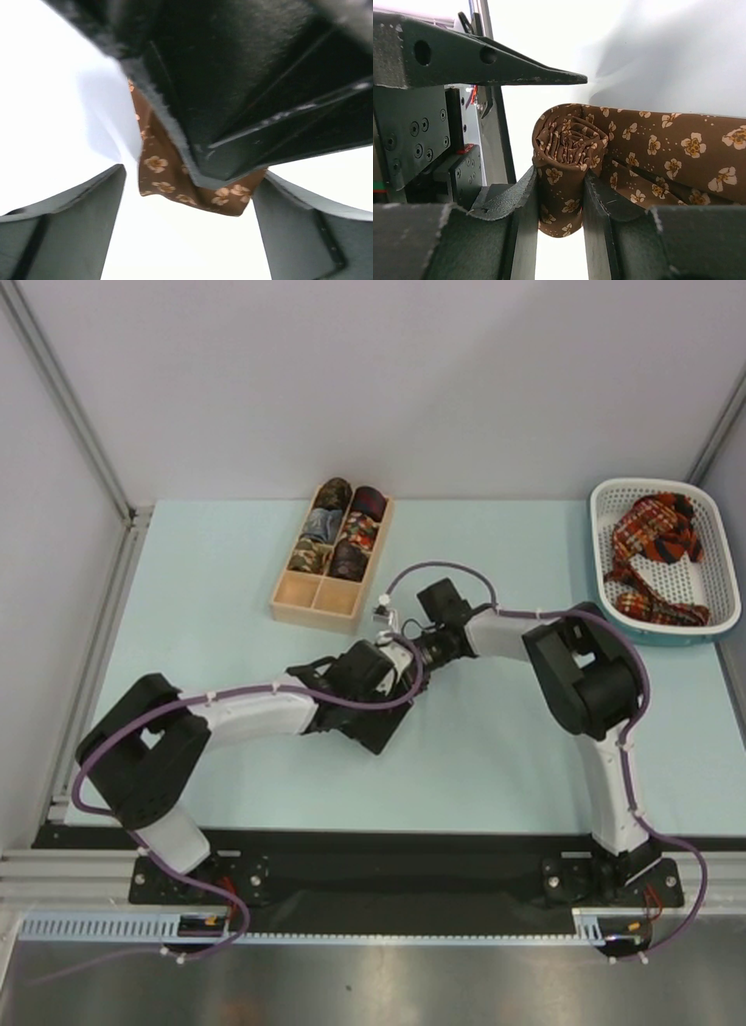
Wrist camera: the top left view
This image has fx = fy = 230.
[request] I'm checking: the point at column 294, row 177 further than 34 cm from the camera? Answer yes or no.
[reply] no
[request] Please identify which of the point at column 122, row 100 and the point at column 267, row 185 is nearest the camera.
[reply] the point at column 267, row 185
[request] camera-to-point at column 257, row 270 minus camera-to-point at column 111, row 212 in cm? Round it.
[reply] around 6 cm
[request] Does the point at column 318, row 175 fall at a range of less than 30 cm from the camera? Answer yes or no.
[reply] yes
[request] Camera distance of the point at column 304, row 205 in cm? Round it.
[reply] around 8 cm
